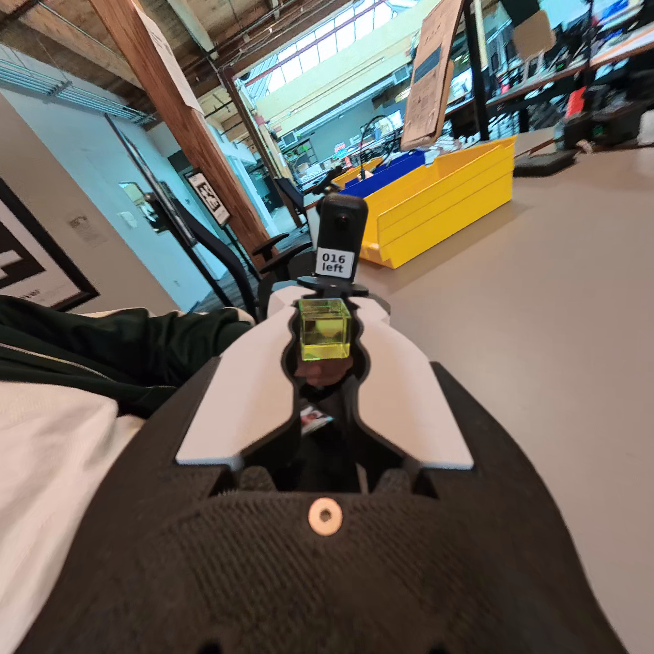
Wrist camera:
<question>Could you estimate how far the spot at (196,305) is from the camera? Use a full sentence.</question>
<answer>The estimated depth of the spot at (196,305) from the camera is 4.5 m.</answer>
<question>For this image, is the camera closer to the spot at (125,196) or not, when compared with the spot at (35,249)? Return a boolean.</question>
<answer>False</answer>
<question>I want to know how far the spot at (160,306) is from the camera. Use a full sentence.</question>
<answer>Looking through the camera, the spot at (160,306) is about 3.8 m away.</answer>
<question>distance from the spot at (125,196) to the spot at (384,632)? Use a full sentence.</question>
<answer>The spot at (125,196) and the spot at (384,632) are 5.2 m apart.</answer>
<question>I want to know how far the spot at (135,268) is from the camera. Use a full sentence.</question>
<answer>Judging by eye, the spot at (135,268) is 3.6 m from the camera.</answer>
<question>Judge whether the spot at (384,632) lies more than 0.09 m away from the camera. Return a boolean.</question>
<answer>False</answer>
